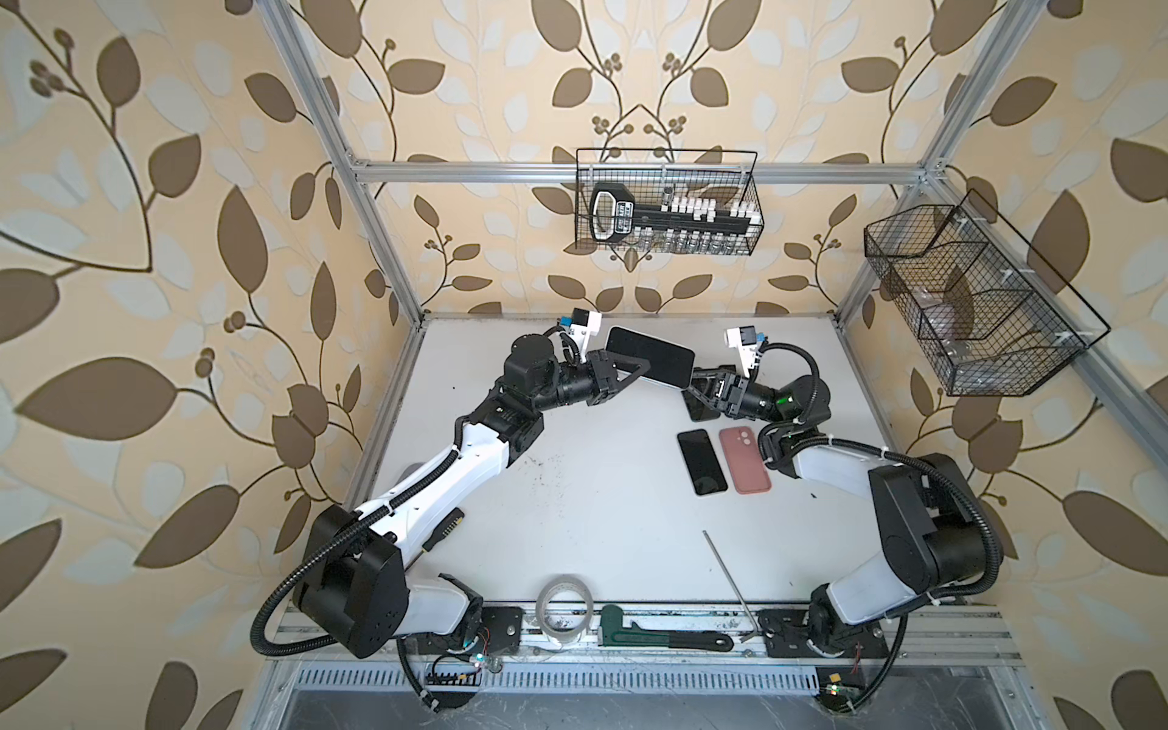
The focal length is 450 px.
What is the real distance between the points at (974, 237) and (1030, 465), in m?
0.391
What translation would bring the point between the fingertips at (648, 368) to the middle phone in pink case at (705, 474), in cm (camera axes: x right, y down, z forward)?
14.3, 22.5, 22.6
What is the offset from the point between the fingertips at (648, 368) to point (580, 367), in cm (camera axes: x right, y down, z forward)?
-10.7, -0.2, -4.0
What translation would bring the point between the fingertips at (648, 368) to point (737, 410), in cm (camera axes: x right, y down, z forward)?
13.6, 6.5, -1.3
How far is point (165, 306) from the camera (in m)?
0.565
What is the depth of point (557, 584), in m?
0.769
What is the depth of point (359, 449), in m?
1.015
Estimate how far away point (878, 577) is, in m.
0.551
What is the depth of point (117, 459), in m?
0.509
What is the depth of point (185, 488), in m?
0.588
